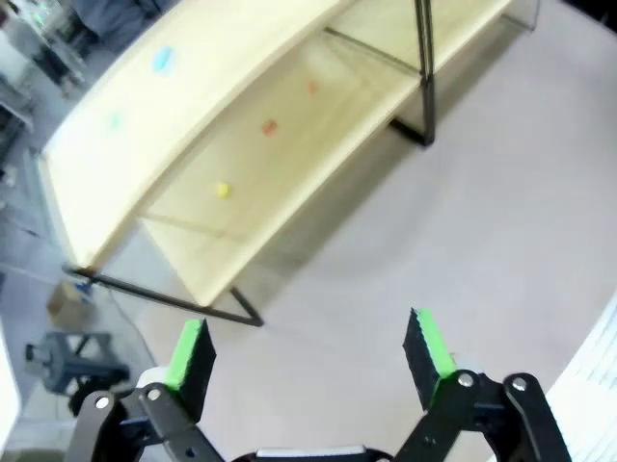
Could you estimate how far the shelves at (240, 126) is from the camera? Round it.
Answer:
46 cm.
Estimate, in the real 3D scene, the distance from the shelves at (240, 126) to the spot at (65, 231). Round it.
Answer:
28 cm.
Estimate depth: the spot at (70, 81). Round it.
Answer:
288 cm.
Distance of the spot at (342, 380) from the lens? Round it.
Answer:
48 cm.
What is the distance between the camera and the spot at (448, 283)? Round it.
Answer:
47 cm.
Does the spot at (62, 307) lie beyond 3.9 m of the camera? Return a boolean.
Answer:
False
